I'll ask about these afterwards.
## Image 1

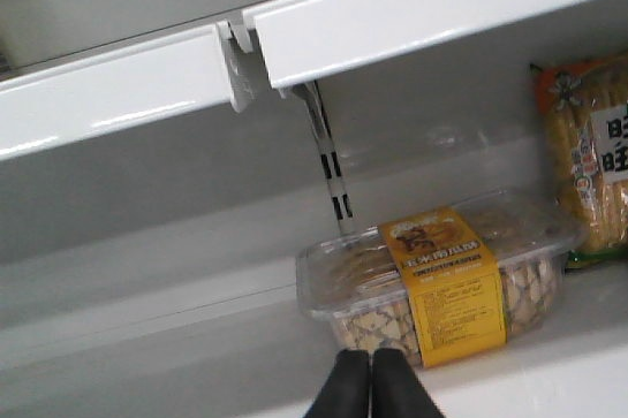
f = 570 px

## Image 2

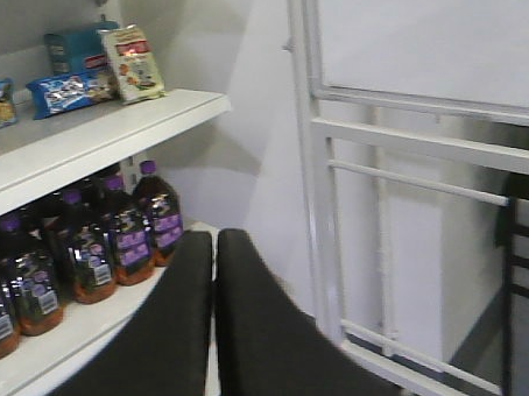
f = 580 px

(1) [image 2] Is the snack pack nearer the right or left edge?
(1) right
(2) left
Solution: 2
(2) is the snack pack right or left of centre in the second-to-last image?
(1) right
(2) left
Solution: 1
